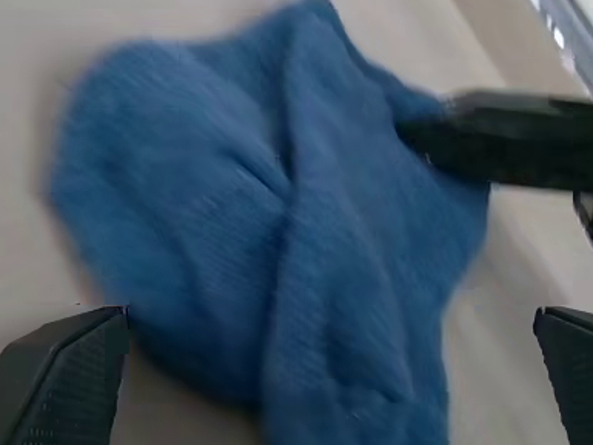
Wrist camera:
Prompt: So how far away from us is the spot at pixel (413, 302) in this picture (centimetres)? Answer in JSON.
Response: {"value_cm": 15.4}

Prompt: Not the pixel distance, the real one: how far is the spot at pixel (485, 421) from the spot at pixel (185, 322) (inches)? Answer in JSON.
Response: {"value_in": 3.8}

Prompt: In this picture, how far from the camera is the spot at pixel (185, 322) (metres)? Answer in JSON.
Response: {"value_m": 0.101}

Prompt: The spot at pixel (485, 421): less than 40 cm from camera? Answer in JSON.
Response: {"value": true}

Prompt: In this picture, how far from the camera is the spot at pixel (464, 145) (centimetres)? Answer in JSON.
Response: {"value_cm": 20.0}

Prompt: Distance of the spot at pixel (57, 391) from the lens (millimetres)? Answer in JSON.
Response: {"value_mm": 70}

